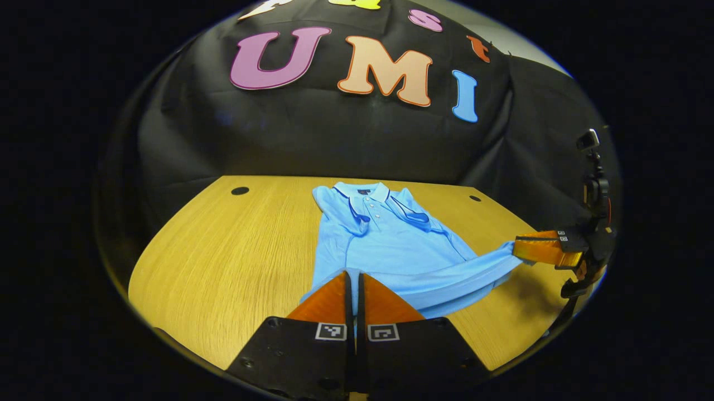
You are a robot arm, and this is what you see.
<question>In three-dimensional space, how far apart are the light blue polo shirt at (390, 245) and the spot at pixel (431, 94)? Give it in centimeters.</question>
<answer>About 60.2 cm</answer>
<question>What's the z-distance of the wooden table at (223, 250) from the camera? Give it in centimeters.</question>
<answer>About 23.2 cm</answer>
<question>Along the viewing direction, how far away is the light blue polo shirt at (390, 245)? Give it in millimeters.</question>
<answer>About 309 mm</answer>
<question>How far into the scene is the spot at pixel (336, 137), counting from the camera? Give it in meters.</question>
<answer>About 0.522 m</answer>
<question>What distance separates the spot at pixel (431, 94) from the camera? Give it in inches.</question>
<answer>About 19.1 in</answer>
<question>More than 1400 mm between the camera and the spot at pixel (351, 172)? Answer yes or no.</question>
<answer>No</answer>
